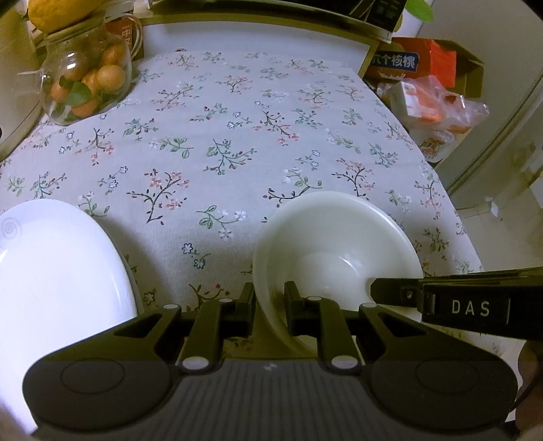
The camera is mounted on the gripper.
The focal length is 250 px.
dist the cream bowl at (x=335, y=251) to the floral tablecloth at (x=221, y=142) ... 6 inches
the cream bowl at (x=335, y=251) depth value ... 7 inches
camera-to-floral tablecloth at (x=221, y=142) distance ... 10 inches
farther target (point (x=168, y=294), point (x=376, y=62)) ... point (x=376, y=62)
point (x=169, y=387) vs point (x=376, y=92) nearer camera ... point (x=169, y=387)
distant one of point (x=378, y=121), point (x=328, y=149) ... point (x=378, y=121)
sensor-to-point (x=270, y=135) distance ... 11 inches
